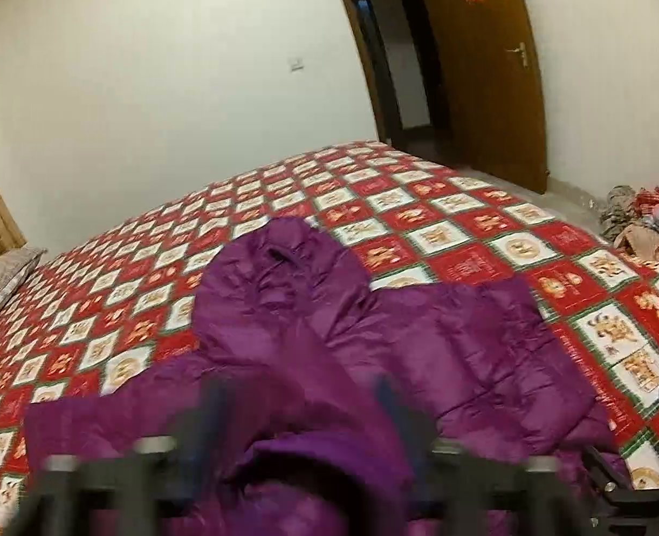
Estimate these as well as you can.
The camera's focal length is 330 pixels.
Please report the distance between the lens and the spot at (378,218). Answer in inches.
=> roughly 22.8 inches
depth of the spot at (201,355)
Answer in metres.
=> roughly 0.339 metres
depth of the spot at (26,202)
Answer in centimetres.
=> roughly 135.0 centimetres
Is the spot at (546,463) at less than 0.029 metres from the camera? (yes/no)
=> no
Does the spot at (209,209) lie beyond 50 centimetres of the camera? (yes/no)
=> yes
